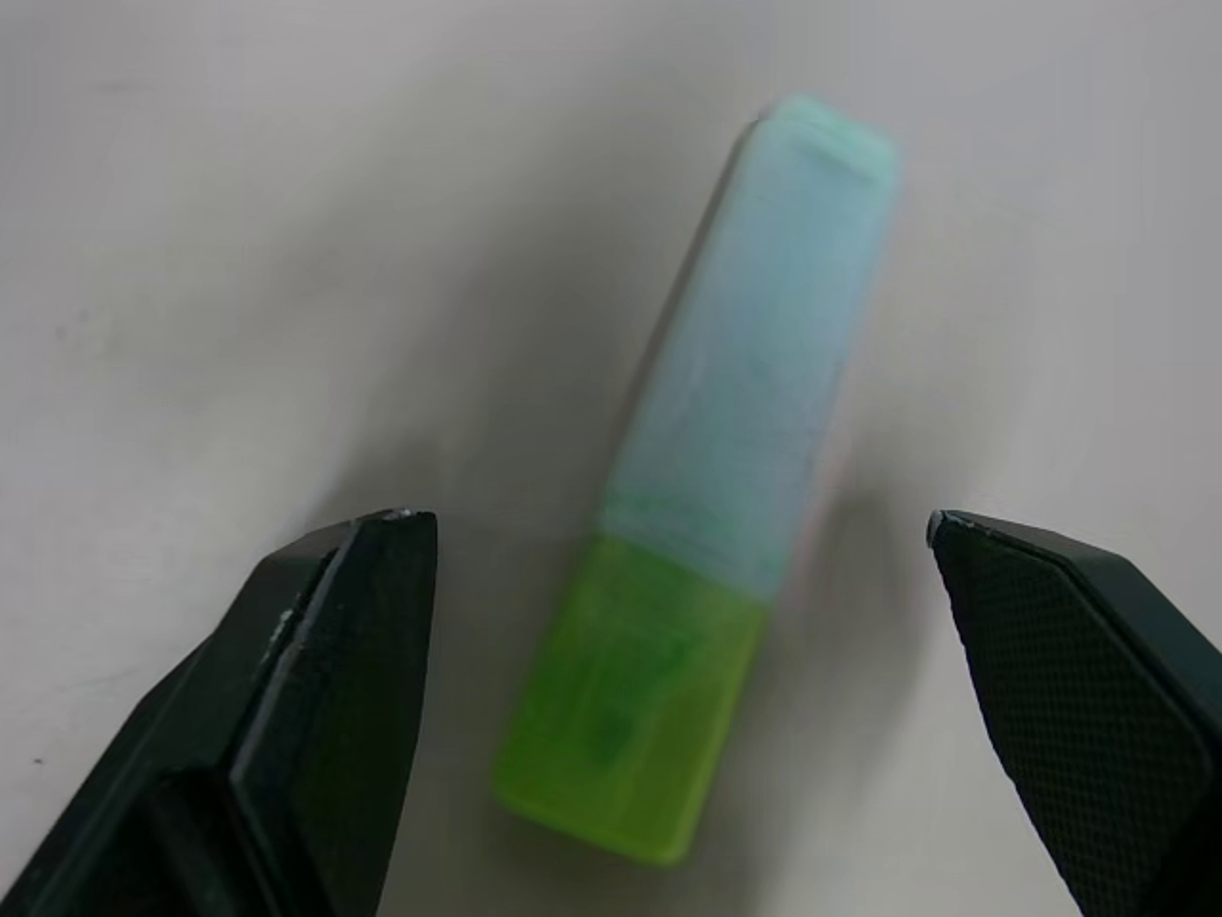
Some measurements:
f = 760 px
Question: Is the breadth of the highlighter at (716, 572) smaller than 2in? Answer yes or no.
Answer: yes

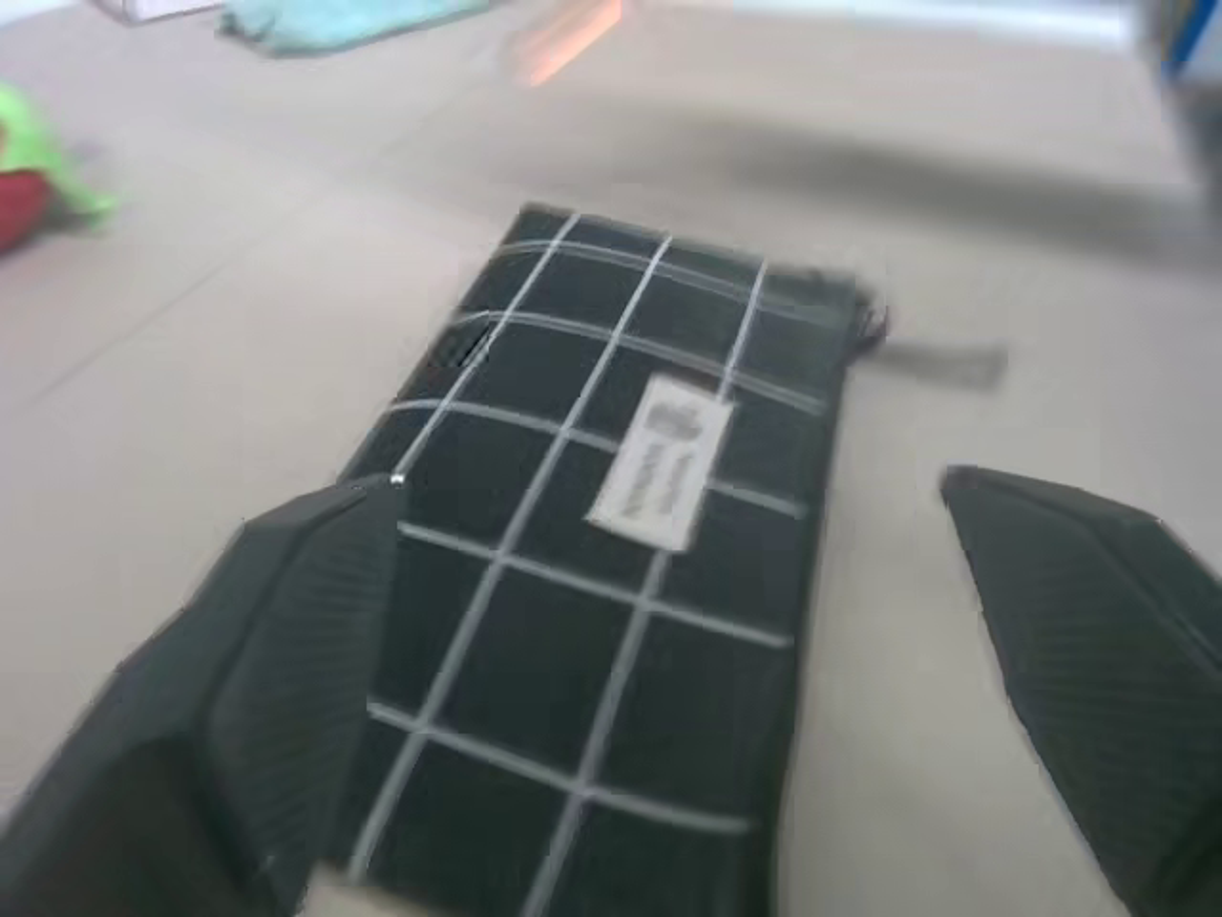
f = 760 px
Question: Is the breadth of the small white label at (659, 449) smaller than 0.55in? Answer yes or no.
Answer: no

